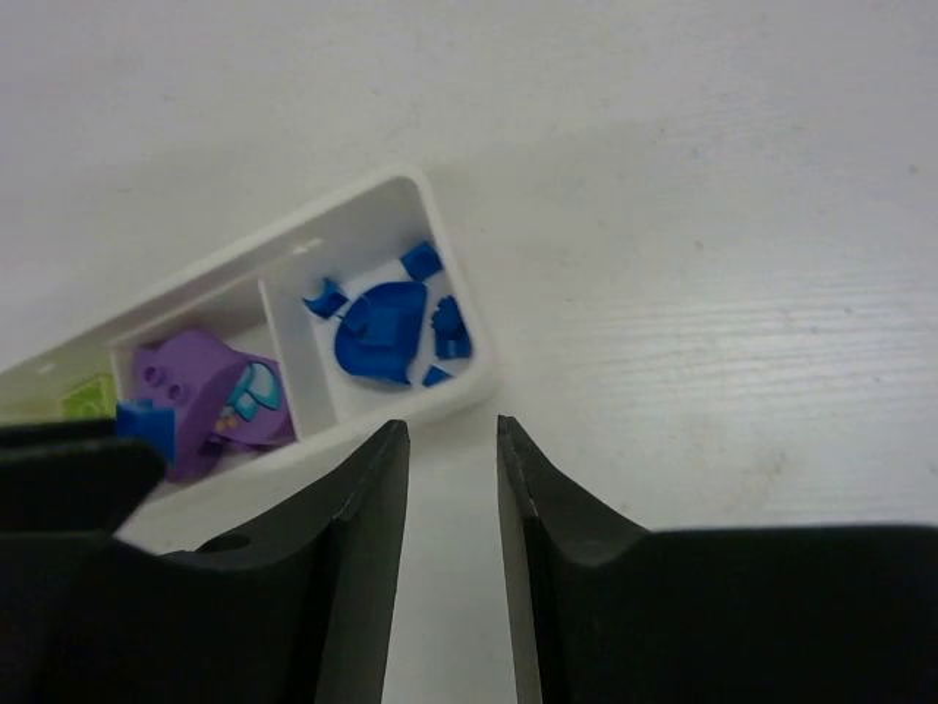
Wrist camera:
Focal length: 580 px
Horizontal alignment with the tiny blue brick seen at (x=421, y=263) requires moving which way, left or right?
Confirmed: left.

Along the approach axis only, how far from the fingertips to the tiny blue brick seen at (x=421, y=263)? In cm, please. Roughly is fine.
About 13cm, forward only.

